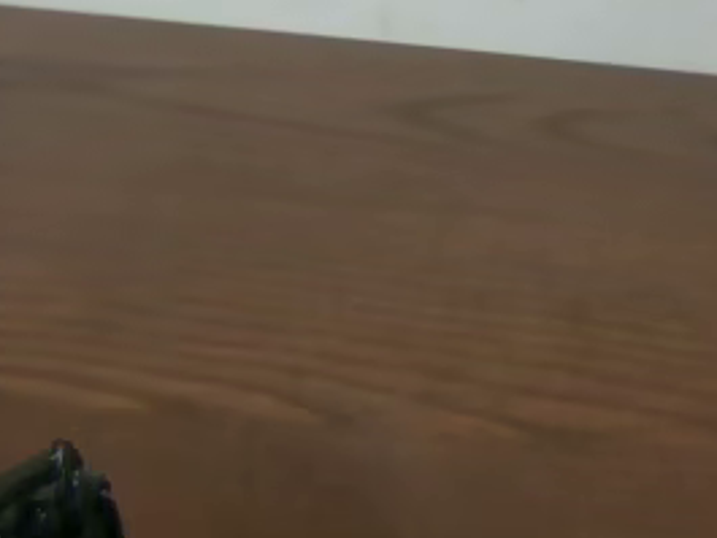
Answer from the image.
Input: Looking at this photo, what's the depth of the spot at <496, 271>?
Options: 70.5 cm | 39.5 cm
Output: 39.5 cm
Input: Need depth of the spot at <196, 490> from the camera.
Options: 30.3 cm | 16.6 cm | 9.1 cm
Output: 30.3 cm
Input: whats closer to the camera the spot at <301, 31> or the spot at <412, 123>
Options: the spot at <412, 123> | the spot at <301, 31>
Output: the spot at <412, 123>
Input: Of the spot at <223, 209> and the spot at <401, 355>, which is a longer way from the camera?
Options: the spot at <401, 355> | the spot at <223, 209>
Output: the spot at <223, 209>
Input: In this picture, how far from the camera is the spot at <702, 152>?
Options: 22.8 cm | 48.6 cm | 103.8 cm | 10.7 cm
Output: 48.6 cm
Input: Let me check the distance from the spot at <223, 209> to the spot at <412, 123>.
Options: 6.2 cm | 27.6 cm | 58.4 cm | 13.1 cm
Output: 13.1 cm
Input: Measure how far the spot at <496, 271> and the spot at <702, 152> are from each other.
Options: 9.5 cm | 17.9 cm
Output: 17.9 cm
